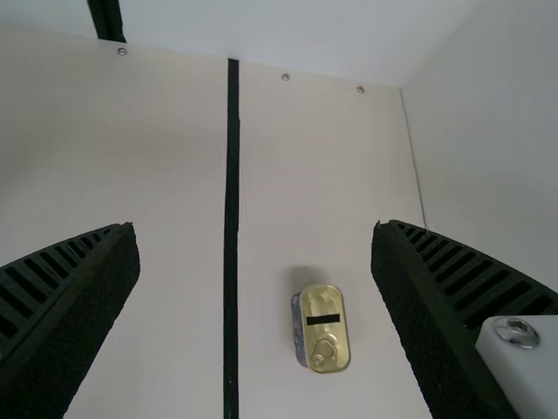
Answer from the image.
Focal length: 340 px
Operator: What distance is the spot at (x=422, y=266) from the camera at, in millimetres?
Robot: 88 mm
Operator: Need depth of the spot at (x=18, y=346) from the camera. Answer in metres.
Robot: 0.064 m
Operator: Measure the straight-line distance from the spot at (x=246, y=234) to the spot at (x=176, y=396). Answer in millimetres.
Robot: 209 mm
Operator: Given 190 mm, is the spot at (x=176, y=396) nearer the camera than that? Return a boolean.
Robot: false
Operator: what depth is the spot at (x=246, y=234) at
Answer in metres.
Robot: 0.469 m
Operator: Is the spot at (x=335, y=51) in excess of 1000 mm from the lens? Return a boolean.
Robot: false
